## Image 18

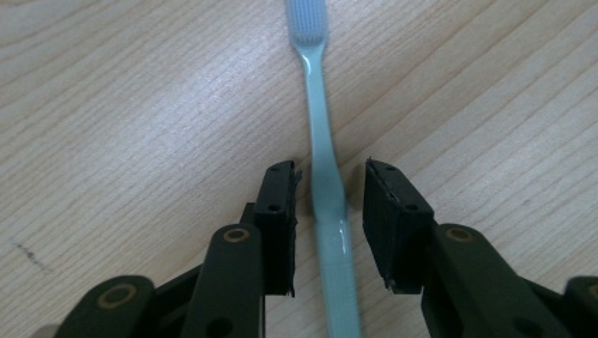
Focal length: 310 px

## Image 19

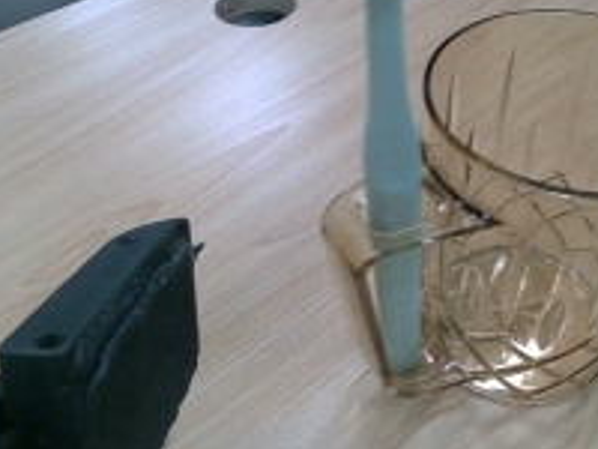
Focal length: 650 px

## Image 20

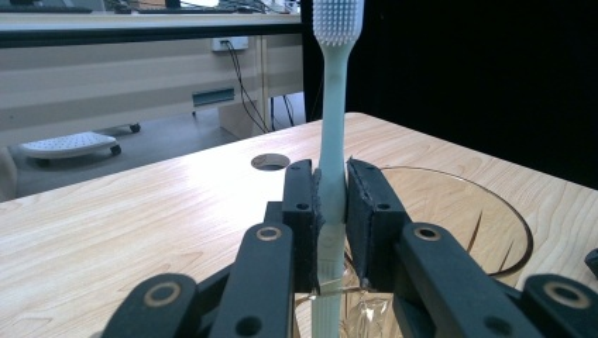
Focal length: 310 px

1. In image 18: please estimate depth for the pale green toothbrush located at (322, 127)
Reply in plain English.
The pale green toothbrush located at (322, 127) is at a depth of 10.5cm.
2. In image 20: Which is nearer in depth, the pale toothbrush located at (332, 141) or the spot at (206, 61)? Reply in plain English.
The nearer to the camera, of the pale toothbrush located at (332, 141) and the spot at (206, 61), is the pale toothbrush located at (332, 141).
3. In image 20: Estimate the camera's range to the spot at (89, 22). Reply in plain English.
The spot at (89, 22) appears at a camera distance of 91.4cm.
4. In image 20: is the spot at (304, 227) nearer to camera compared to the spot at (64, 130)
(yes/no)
Yes.
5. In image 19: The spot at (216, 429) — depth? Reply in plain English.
Measured from the camera, the spot at (216, 429) is 21.3cm away.
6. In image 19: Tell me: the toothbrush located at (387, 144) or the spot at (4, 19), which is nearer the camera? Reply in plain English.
Comparing the toothbrush located at (387, 144) with the spot at (4, 19), the nearer to the camera is the toothbrush located at (387, 144).
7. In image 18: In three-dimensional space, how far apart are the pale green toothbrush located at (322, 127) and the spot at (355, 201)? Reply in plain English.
Between the pale green toothbrush located at (322, 127) and the spot at (355, 201), the distance is 3.1cm.
